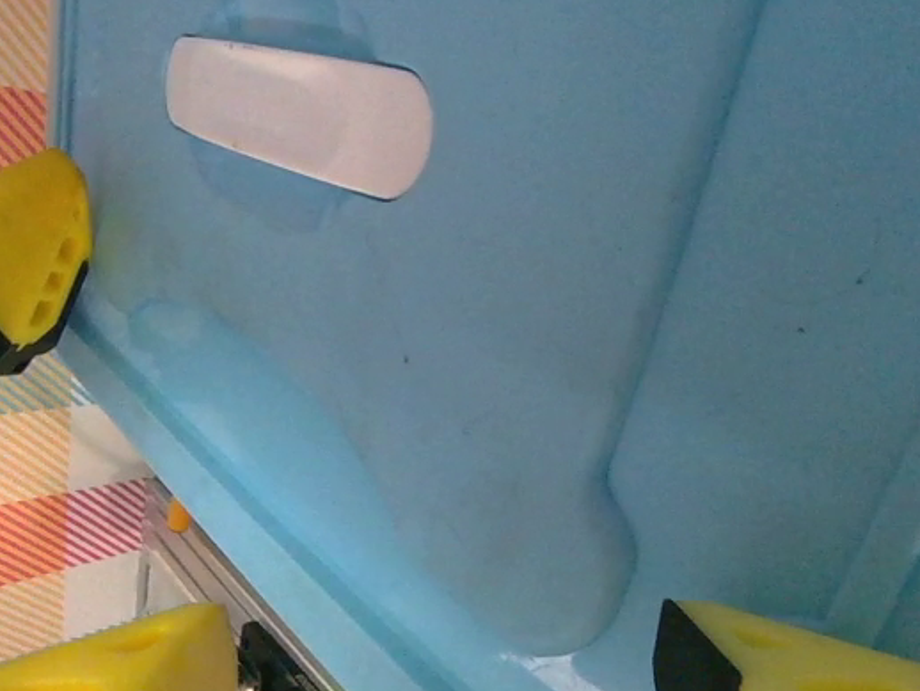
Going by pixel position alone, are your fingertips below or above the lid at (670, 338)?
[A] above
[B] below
[B] below
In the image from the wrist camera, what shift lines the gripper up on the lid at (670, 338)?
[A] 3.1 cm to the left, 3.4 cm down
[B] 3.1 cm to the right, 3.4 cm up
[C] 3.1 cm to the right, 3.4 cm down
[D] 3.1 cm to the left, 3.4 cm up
[B] 3.1 cm to the right, 3.4 cm up
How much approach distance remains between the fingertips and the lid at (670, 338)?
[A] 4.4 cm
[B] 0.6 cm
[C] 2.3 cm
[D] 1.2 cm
[C] 2.3 cm
